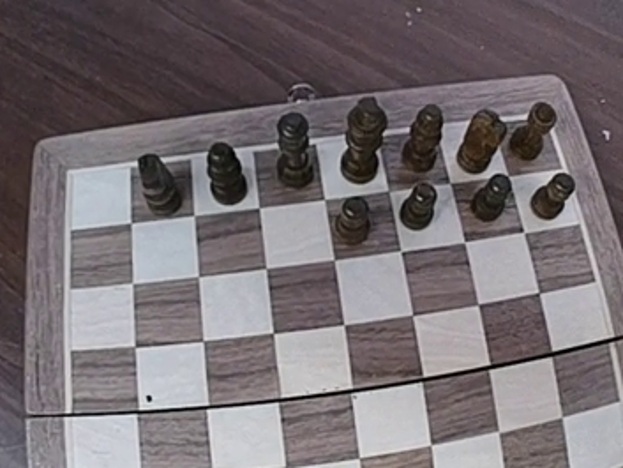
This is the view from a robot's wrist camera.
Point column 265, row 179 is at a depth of 28 cm.
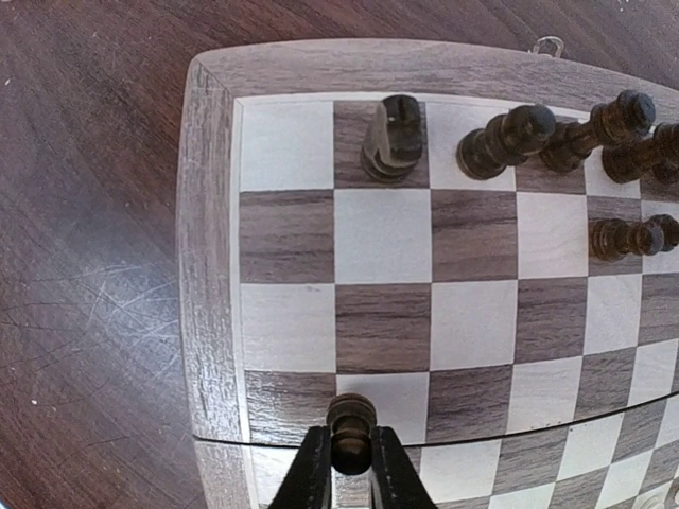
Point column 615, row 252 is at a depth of 10 cm.
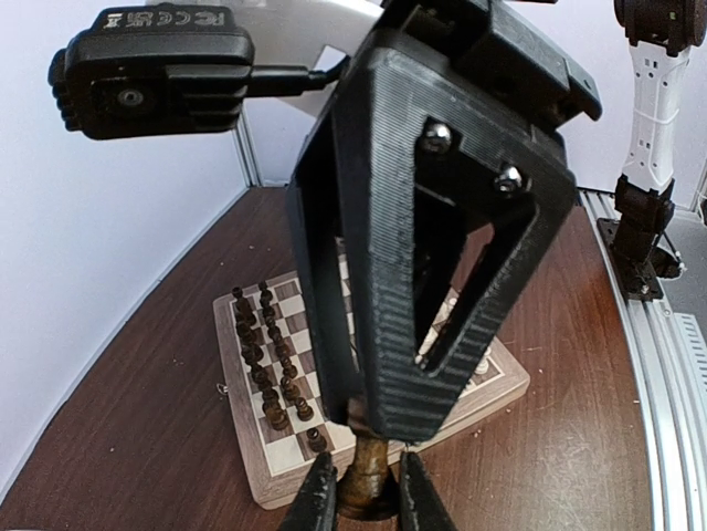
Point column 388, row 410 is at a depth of 7 cm.
